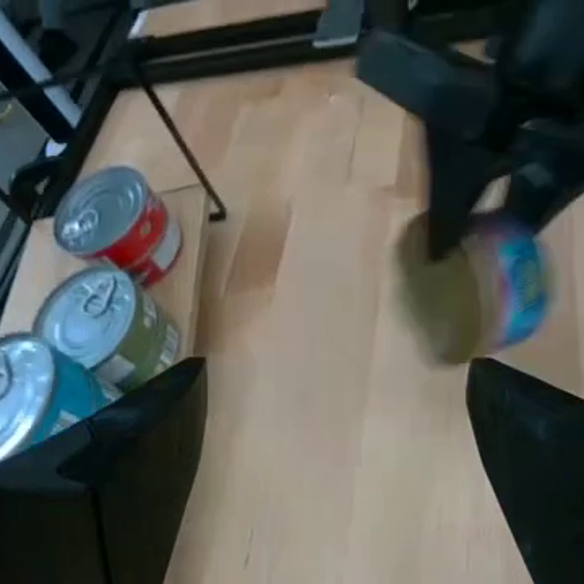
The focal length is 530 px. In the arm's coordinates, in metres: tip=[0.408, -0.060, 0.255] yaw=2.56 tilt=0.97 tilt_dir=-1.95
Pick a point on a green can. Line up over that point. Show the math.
Green can: at (103, 322)
Where the gripper would land: (423, 558)
Gap right in the picture ≈ -0.185 m
Gap up in the picture ≈ 0.139 m
Picture right, in the arm's axes = (cos(yaw), sin(yaw)) = (cos(2.56), sin(2.56)) = (-0.836, 0.549)
Picture up, in the arm's axes = (-sin(yaw), cos(yaw)) = (-0.549, -0.836)
Move = gap right · picture right + gap up · picture up = -0.185 · (-0.836, 0.549) + 0.139 · (-0.549, -0.836) = (0.078, -0.218) m
Goal = tip + move = (0.408, -0.060) + (0.078, -0.218) = (0.486, -0.278) m
Distance to move = √(0.078² + (-0.218)²) = 0.232 m
Lined up before moving (within 0.02 m)? 0.232 ≥ 0.02, so no
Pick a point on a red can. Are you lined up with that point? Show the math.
Red can: at (117, 226)
Where the gripper would land: (423, 558)
Gap right in the picture ≈ -0.189 m
Gap up in the picture ≈ 0.224 m
Picture right, in the arm's axes = (cos(yaw), sin(yaw)) = (cos(2.56), sin(2.56)) = (-0.836, 0.549)
Picture up, in the arm's axes = (-sin(yaw), cos(yaw)) = (-0.549, -0.836)
Move = gap right · picture right + gap up · picture up = -0.189 · (-0.836, 0.549) + 0.224 · (-0.549, -0.836) = (0.035, -0.291) m
Goal = tip + move = (0.408, -0.060) + (0.035, -0.291) = (0.443, -0.351) m
Distance to move = √(0.035² + (-0.291)²) = 0.293 m
Lined up (within 0.02 m)? 0.293 ≥ 0.02, so no
